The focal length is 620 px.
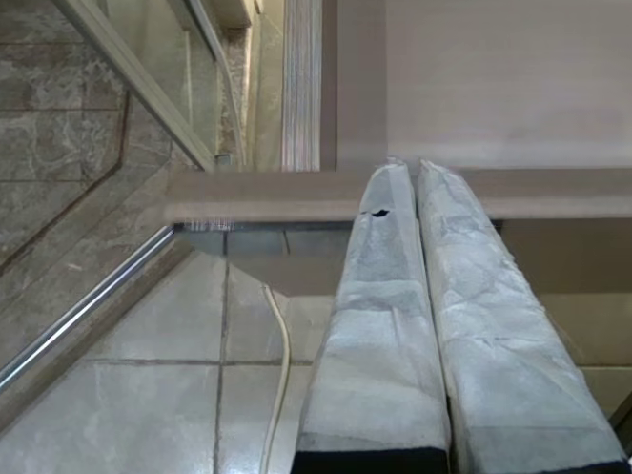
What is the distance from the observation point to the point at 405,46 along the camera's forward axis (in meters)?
0.366

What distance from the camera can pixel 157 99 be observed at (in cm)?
40.9

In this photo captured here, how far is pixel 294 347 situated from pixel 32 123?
1.064 feet

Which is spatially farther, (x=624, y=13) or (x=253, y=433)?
(x=253, y=433)

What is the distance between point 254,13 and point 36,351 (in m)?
0.361

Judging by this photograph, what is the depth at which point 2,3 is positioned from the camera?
2.075 feet

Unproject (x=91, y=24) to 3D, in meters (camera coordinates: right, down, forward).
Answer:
(-0.113, -0.108, 0.318)

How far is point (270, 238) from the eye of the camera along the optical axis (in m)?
0.189

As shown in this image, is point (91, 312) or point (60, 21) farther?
point (60, 21)

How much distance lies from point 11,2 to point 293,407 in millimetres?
483

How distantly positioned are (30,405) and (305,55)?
450 mm

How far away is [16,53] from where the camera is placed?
61.9 cm

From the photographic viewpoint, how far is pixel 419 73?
1.191 ft

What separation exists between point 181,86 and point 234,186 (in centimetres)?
31.3

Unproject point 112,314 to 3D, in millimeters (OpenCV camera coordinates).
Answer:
(-178, 67, 565)

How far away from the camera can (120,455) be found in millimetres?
555

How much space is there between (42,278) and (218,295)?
0.155 meters

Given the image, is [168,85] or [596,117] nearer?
[596,117]

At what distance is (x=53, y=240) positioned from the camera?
22.78 inches

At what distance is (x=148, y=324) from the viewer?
57.3 cm

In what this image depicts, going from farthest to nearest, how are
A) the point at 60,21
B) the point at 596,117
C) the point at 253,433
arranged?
the point at 60,21, the point at 253,433, the point at 596,117

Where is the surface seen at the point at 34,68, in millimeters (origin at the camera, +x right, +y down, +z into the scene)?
(-271, -164, 615)

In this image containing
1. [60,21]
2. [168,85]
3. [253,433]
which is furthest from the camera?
[60,21]
